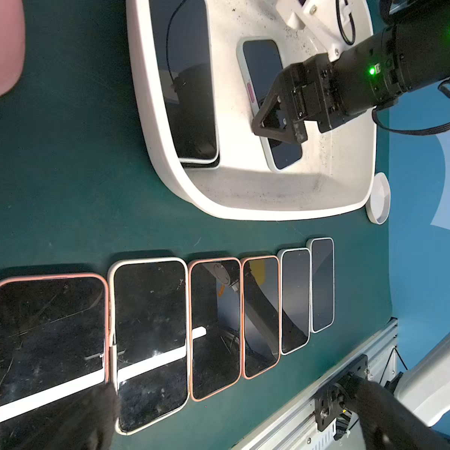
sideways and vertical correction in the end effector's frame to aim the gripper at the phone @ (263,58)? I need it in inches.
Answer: right: 1.2; up: 5.3
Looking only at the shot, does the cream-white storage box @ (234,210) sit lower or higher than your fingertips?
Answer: higher
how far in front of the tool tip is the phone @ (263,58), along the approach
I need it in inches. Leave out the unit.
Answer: 12.6
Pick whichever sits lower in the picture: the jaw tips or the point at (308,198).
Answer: the jaw tips
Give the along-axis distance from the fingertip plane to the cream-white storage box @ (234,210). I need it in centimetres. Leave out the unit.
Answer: 13.6
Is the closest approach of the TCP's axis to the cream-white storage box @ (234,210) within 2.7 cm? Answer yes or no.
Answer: yes
